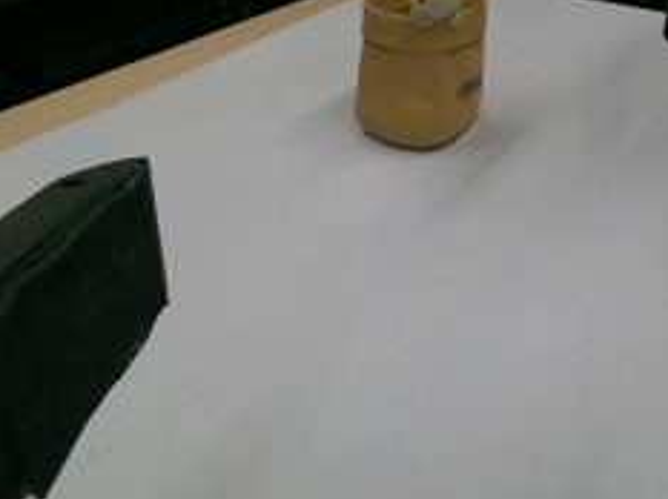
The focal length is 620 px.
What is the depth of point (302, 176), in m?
0.34
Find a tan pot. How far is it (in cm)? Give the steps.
Position in the image: (422, 61)
Edges: (362, 60), (479, 70)
Size in the image = √((479 - 362)² + (70 - 60)²) = 117 px
Actual size ≈ 6.7 cm
Distance from the camera = focal length × actual size / size in the image = 620 × 6.7 / 117 = 35.5 cm
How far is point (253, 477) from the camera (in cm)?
19.7
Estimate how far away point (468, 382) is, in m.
0.23
